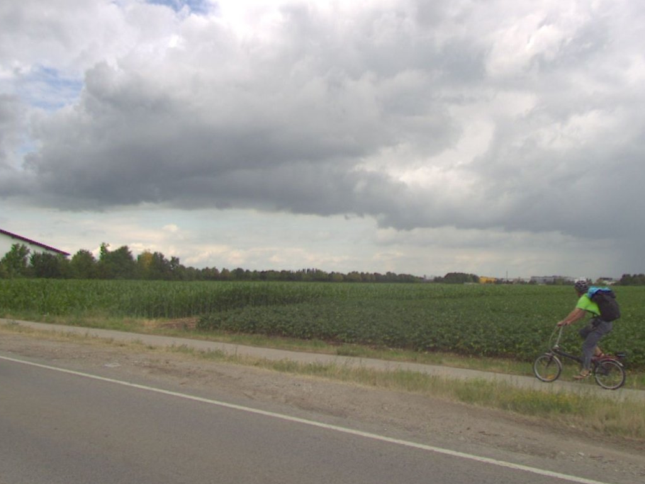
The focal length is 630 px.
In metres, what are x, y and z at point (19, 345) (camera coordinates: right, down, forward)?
(-6.89, 2.29, 14.13)

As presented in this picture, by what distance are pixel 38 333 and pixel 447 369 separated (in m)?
10.9

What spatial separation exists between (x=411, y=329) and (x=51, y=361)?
8.56 m

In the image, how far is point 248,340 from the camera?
17.5m

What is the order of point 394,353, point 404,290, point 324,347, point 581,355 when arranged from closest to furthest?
point 581,355, point 394,353, point 324,347, point 404,290

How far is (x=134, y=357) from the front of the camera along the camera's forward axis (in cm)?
1211

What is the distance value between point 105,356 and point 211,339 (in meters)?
6.32

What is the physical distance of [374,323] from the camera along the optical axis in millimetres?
17194

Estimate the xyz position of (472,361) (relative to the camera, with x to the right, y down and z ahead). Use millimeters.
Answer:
(3132, 2442, 13141)

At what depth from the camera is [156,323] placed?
23.8 metres

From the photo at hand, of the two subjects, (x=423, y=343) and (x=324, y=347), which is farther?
(x=324, y=347)

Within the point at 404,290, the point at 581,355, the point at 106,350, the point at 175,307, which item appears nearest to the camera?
the point at 581,355

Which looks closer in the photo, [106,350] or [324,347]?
[106,350]

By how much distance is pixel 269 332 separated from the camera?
59.3 ft

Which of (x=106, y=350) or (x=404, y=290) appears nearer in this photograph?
(x=106, y=350)

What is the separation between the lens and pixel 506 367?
41.1ft

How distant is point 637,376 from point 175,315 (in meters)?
19.6

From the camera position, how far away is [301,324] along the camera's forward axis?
57.0 feet

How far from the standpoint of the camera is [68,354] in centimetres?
1251

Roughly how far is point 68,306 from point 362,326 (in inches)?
626

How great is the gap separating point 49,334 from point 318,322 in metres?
7.17

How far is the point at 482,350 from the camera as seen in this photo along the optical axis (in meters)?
13.9

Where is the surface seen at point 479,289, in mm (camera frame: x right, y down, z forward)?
(14017, 4204, 56403)
